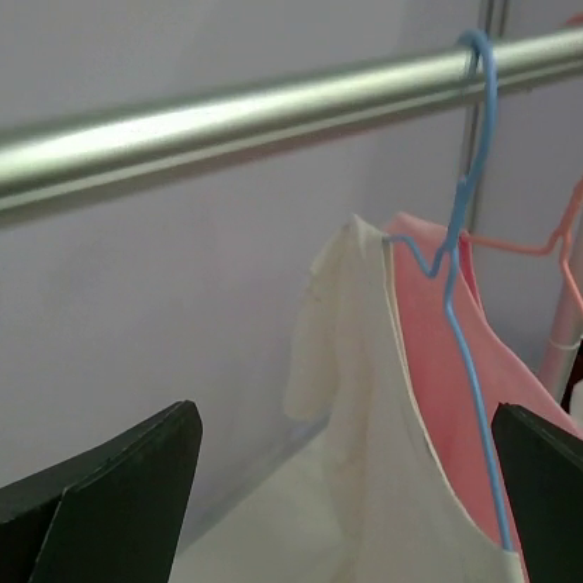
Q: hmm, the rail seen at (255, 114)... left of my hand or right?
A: The rail seen at (255, 114)? left.
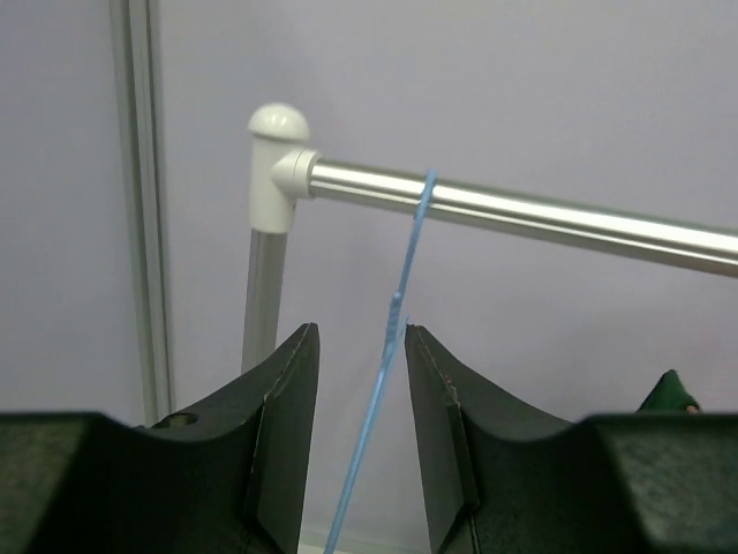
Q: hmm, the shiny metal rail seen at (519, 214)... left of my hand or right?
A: The shiny metal rail seen at (519, 214)? right.
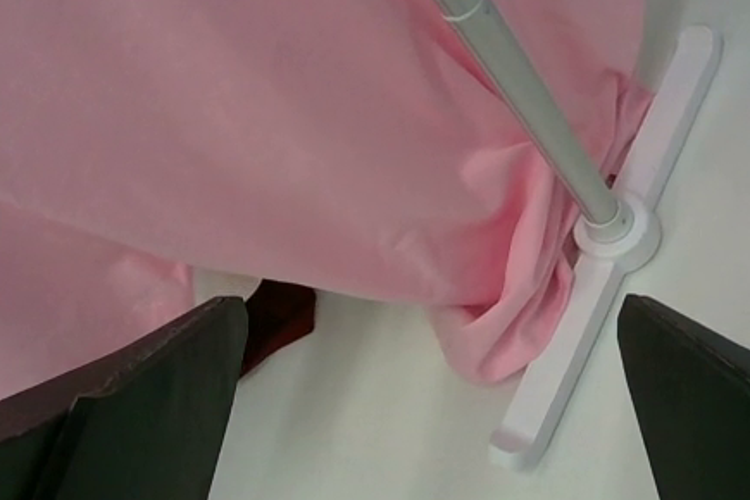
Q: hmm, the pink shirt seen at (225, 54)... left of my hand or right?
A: The pink shirt seen at (225, 54)? left.
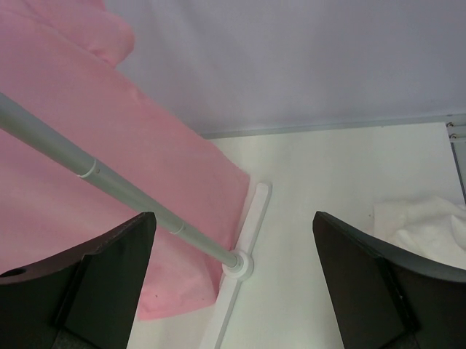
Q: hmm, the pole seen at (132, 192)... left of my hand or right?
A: The pole seen at (132, 192)? left.
